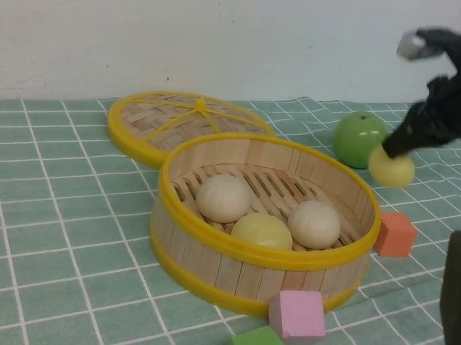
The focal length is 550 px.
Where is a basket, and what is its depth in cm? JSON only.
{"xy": [232, 271], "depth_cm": 45.0}
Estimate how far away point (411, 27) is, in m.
1.027
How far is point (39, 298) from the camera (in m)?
0.418
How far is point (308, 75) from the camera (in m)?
0.962
